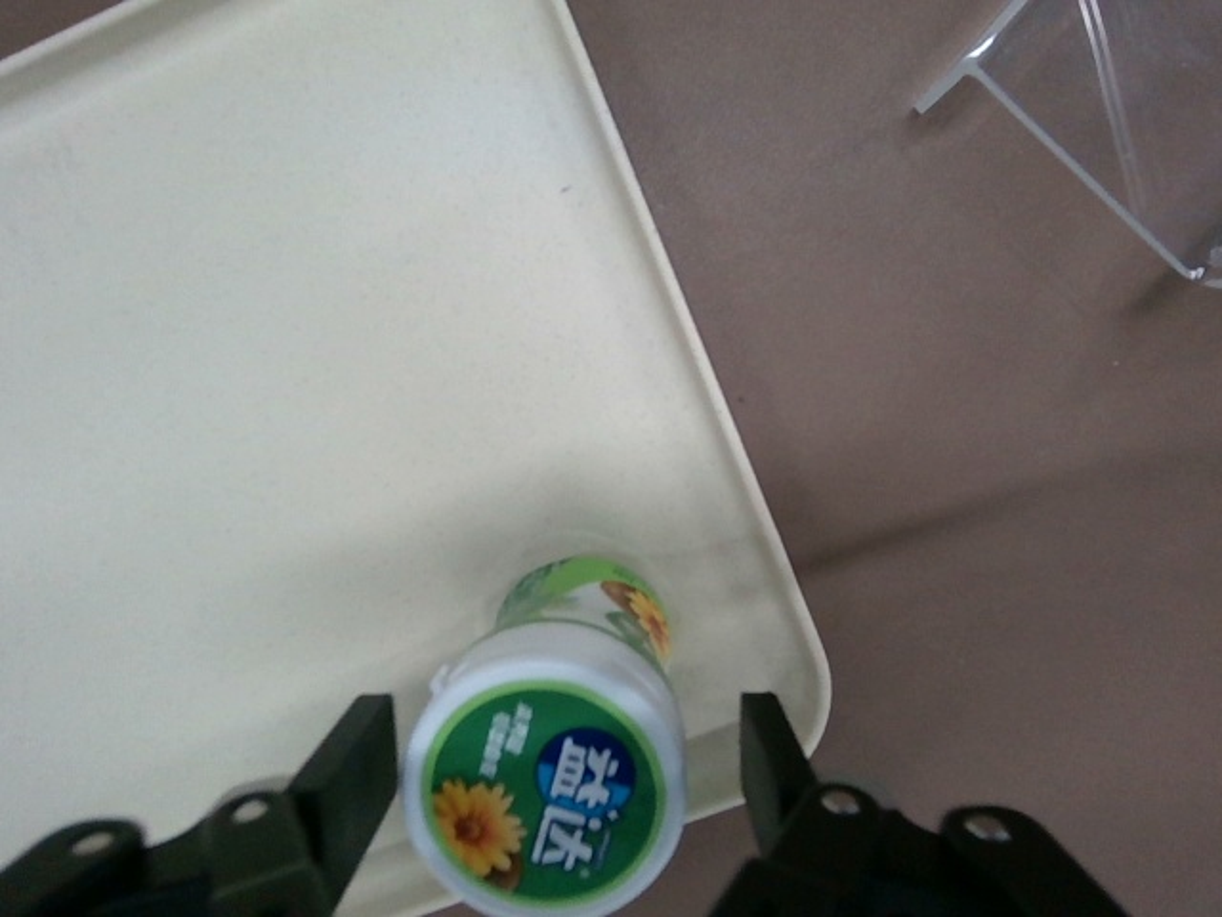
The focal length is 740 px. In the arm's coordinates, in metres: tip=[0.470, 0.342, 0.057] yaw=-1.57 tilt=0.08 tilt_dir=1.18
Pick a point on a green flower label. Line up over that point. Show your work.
Green flower label: pixel (550, 780)
Going straight down, the gripper lands at: (573, 712)
Error right in the picture: about -0.001 m
Error up in the picture: about -0.004 m
Picture right, in the arm's axes = (cos(yaw), sin(yaw)) = (cos(-1.57), sin(-1.57)) = (0.001, -1.000)
Picture up, in the arm's axes = (-sin(yaw), cos(yaw)) = (1.000, 0.001)
Move = error right * picture right + error up * picture up = -0.001 * (0.001, -1.000) + (-0.004) * (1.000, 0.001) = (-0.004, 0.001) m
Target = tip + move = (0.470, 0.342) + (-0.004, 0.001) = (0.466, 0.343) m
Length of the move = sqrt((-0.004)^2 + 0.001^2) = 0.004 m
Lined up before moving (within 0.02 m)? 0.004 < 0.02, so yes
